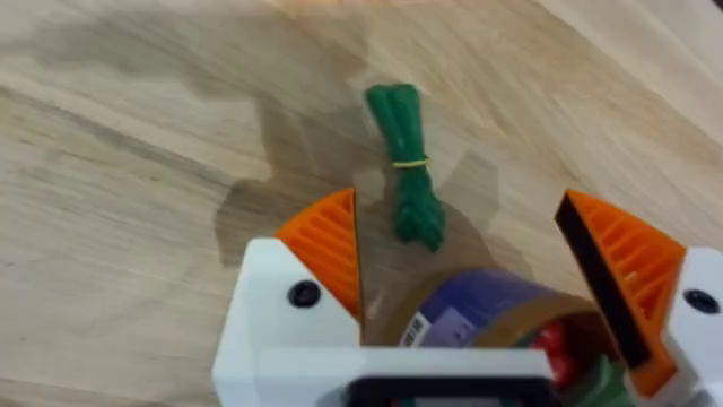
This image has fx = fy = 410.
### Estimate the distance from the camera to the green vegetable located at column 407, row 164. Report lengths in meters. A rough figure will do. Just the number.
0.24

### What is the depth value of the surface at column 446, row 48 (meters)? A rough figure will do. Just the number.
0.26

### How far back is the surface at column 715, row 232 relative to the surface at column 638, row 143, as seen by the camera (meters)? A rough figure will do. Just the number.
0.05

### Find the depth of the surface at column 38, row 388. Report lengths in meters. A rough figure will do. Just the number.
0.21

